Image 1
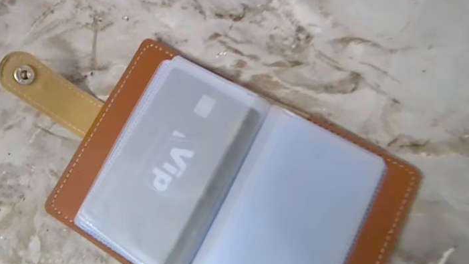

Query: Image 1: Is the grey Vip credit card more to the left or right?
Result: Left.
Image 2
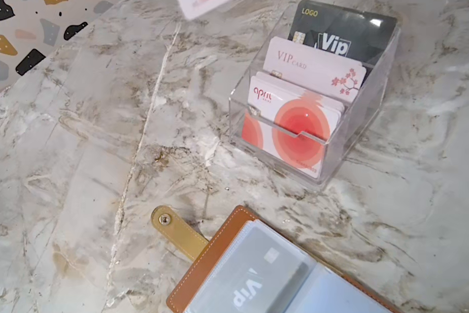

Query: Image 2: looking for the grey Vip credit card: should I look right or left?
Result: Right.
